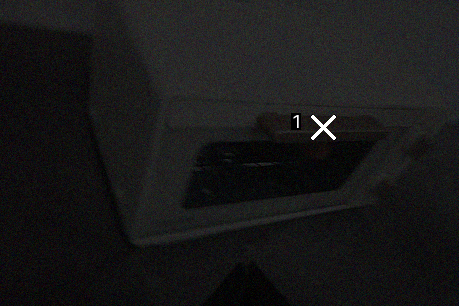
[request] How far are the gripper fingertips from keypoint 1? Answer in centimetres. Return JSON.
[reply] {"answer_cm": 20.5}
